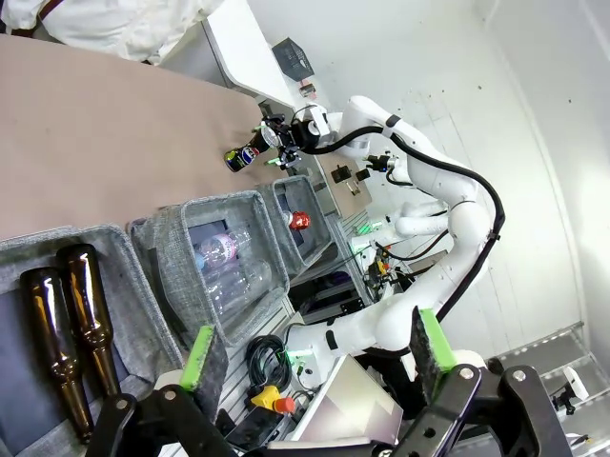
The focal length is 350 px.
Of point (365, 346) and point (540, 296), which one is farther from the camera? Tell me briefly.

Point (540, 296) is the more distant one.

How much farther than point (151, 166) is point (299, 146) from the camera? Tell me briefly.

Depth difference is 32.6 cm.

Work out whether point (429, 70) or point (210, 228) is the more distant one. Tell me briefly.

Point (429, 70) lies farther out.

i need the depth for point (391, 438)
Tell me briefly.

Approximately 106.7 cm.

